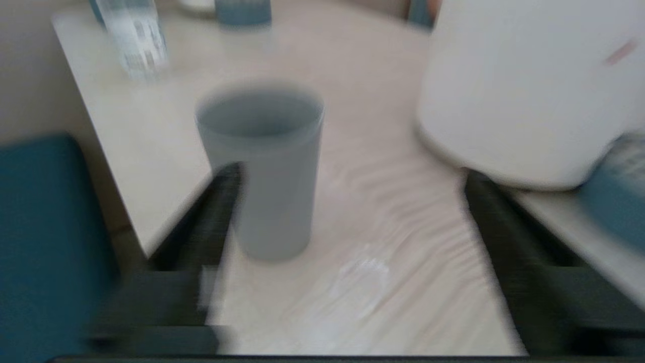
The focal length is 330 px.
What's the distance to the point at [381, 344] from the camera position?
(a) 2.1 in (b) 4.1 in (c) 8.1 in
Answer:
c
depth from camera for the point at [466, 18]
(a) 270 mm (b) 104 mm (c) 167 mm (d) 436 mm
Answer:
a
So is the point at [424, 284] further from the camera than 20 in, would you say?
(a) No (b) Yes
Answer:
a
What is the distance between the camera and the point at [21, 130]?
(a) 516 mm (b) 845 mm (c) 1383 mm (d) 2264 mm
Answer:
b
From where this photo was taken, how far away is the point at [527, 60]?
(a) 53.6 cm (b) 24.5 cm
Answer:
b
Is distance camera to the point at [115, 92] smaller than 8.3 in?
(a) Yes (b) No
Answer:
b
